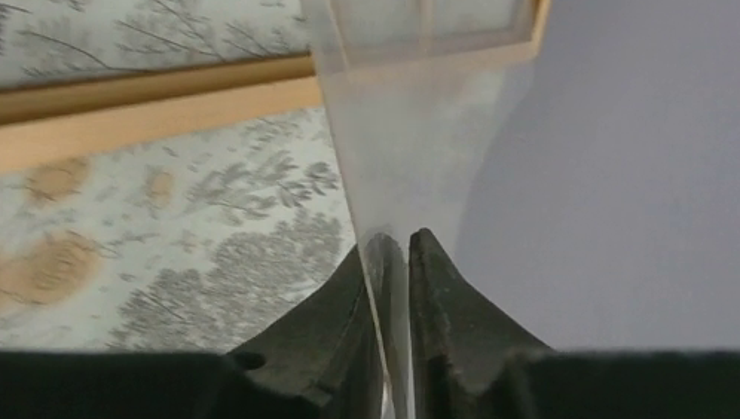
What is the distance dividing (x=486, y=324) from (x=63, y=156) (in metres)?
0.171

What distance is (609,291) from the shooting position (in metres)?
0.528

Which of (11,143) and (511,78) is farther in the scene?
(511,78)

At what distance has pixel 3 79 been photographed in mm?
207

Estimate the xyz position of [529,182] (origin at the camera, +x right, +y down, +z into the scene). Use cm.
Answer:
(14.1, -2.5, 56.0)

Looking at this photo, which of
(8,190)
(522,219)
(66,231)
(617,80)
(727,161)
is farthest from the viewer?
(522,219)

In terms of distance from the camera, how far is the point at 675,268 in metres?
0.499

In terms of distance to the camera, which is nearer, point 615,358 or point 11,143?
point 615,358

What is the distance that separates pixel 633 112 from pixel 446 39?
198 millimetres

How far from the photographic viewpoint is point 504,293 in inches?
22.87

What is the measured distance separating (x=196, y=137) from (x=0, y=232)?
0.083 metres

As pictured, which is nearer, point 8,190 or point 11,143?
point 11,143

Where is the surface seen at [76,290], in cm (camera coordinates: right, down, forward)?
(-11.6, 3.2, 26.2)

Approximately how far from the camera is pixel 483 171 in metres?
0.583

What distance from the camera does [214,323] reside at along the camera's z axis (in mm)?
337

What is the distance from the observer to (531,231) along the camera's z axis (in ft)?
1.845

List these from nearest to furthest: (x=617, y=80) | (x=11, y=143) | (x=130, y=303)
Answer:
(x=11, y=143)
(x=130, y=303)
(x=617, y=80)

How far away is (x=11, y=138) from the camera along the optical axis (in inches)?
7.72

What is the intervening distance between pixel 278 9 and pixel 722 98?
363mm

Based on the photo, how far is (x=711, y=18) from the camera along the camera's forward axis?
1.546 ft

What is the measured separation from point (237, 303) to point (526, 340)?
0.278 metres

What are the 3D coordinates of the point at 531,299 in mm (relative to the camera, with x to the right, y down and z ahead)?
(143, 79, 567)

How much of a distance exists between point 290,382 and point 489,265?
53.4cm
